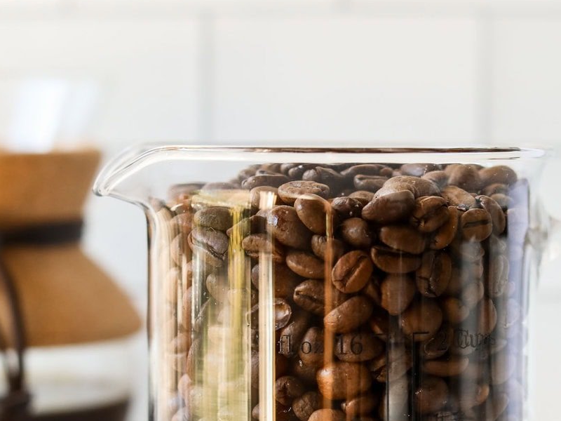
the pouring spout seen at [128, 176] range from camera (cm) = 42.1
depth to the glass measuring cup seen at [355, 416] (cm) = 39.6
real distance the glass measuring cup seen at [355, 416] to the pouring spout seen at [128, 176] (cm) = 8.1
